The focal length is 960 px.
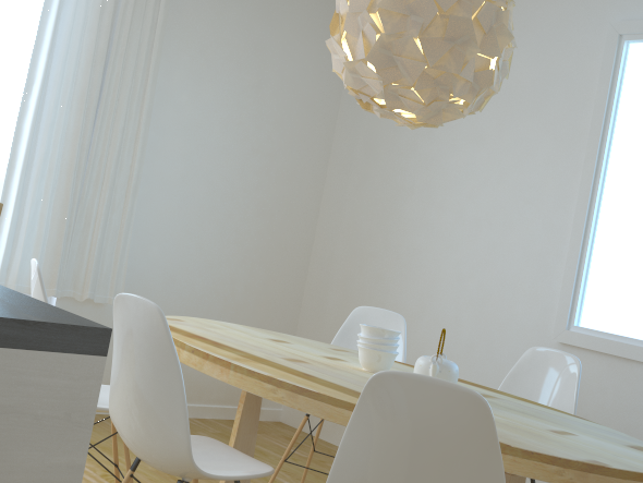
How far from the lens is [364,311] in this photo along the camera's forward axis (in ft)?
15.0

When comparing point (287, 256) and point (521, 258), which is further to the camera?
point (287, 256)

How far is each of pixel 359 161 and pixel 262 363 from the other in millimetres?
3061

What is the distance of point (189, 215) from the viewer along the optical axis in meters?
5.52

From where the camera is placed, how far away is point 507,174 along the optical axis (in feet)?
16.8

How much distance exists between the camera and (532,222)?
196 inches

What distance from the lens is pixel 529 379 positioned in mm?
4042

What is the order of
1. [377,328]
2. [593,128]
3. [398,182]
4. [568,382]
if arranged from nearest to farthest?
[377,328], [568,382], [593,128], [398,182]

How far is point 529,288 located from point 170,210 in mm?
2002

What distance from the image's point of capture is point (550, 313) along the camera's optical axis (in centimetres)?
482

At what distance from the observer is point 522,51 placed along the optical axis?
5.18 meters

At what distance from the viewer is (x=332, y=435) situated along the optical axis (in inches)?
228

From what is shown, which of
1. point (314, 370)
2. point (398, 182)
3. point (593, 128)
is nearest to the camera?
point (314, 370)

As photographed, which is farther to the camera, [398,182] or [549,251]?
[398,182]

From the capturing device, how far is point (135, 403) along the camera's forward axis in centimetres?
262

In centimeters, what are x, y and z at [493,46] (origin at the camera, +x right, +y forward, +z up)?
(55, 310, 63)

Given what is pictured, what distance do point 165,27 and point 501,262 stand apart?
7.20 feet

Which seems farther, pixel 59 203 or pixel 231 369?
pixel 59 203

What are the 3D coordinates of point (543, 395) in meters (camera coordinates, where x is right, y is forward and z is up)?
(0.89, 3.98, -0.62)

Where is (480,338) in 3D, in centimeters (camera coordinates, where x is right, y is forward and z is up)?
(82, 512, -50)

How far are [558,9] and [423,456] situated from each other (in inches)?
140

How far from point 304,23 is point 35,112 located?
6.26 feet

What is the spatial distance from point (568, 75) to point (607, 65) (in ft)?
0.83
